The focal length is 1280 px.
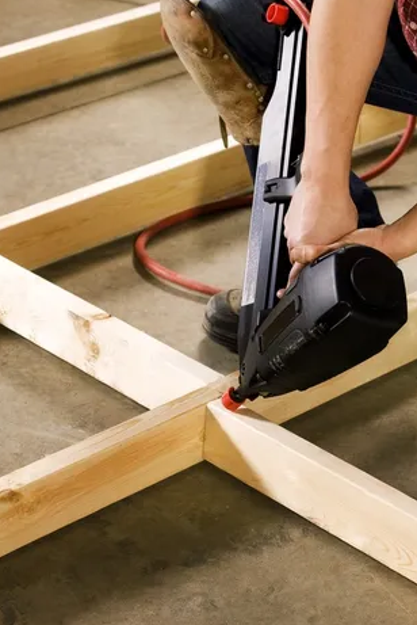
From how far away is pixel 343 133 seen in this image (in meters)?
1.89

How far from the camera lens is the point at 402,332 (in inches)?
95.0

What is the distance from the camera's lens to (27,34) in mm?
3936

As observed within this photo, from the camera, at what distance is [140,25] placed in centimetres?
366

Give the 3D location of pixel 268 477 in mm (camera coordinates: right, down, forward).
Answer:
(98, 269, 2078)

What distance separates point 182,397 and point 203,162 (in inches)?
37.7

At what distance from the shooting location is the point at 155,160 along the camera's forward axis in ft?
10.6

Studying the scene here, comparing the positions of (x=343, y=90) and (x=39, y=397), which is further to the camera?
(x=39, y=397)

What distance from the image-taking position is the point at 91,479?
6.58 ft

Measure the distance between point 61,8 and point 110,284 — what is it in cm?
169

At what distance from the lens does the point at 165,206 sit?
2925 mm

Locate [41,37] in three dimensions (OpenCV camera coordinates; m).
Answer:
(-0.46, -0.76, 3.54)

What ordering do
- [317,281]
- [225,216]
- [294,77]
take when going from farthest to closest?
[225,216] > [294,77] > [317,281]

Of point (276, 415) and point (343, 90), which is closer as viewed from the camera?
point (343, 90)

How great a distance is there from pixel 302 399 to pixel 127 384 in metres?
0.32

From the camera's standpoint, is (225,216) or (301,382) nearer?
(301,382)

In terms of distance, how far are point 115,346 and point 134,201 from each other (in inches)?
25.0

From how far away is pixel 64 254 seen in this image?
2.82 meters

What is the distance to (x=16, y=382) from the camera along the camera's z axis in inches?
93.9

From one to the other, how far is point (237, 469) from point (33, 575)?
0.40 m

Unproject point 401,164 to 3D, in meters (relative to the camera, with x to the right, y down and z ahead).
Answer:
(0.49, -0.37, 3.24)

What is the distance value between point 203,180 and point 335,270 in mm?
1236

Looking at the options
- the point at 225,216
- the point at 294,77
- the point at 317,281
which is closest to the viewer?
the point at 317,281
